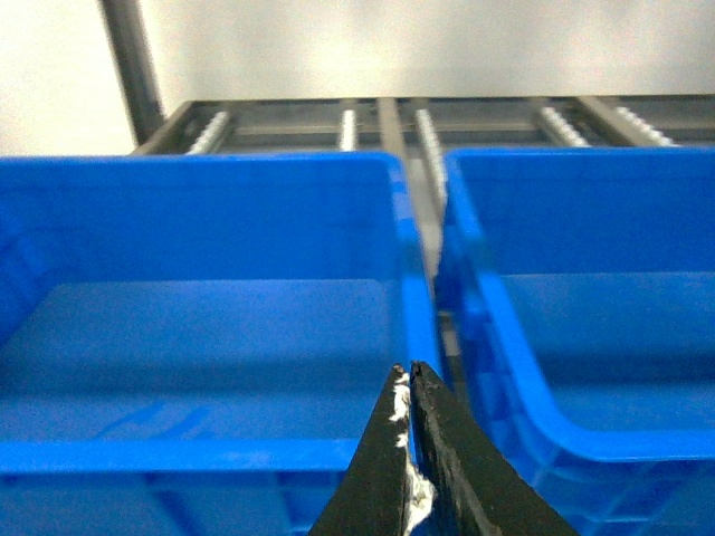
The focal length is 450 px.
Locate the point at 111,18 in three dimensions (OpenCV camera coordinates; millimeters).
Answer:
(-436, -449, 769)

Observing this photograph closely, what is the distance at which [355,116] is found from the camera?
97.0 cm

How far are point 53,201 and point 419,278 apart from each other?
39.7cm

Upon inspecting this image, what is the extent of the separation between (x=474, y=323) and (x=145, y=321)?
14.20 inches

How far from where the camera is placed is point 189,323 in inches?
19.06

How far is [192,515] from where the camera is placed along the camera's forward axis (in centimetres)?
23.6

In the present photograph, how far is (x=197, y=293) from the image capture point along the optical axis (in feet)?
1.688

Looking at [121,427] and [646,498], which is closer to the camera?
[646,498]

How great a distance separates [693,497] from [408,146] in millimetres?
815

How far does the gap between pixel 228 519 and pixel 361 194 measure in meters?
0.310

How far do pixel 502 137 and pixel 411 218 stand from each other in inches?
29.16

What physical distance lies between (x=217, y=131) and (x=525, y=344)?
0.852 metres

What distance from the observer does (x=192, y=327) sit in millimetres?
479

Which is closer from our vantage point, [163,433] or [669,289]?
[163,433]

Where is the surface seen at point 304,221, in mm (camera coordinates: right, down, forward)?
(-66, -63, 475)

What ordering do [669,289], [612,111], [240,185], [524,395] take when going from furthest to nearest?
[612,111], [669,289], [240,185], [524,395]

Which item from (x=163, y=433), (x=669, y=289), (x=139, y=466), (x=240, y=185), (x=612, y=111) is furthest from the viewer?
(x=612, y=111)

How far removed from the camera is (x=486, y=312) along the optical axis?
28.0 centimetres

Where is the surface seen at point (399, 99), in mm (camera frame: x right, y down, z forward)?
(69, -402, 1000)

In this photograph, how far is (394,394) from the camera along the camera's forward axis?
0.088 metres

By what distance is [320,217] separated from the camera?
1.550ft

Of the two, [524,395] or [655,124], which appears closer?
[524,395]

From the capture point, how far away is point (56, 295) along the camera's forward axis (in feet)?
1.676
